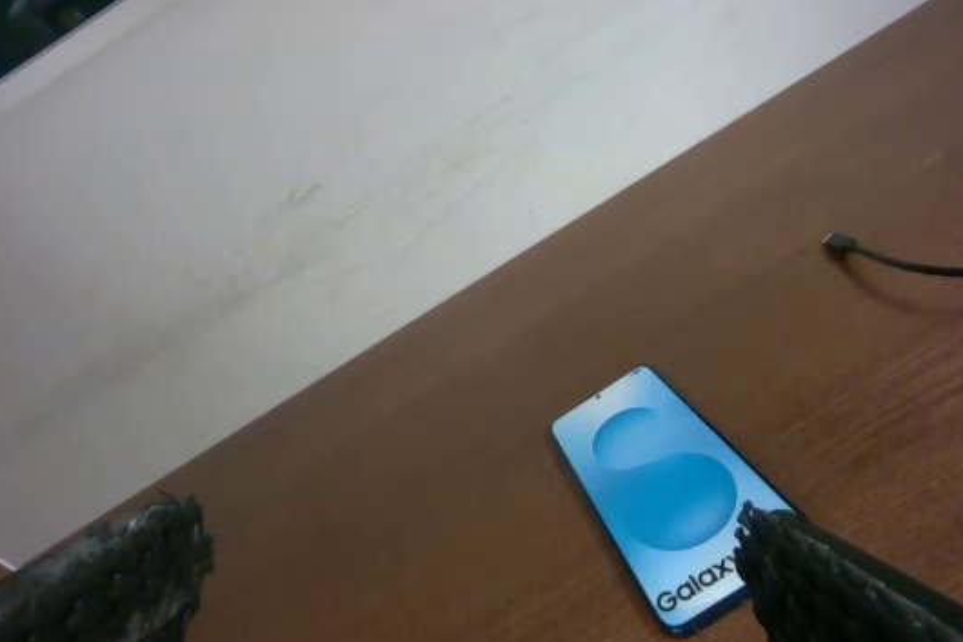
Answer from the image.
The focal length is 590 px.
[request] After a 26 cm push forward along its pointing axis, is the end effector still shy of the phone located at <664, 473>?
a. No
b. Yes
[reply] a
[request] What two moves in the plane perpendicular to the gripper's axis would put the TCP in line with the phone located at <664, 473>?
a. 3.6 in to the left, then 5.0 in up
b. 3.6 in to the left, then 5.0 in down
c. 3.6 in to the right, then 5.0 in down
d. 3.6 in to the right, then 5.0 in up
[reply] c
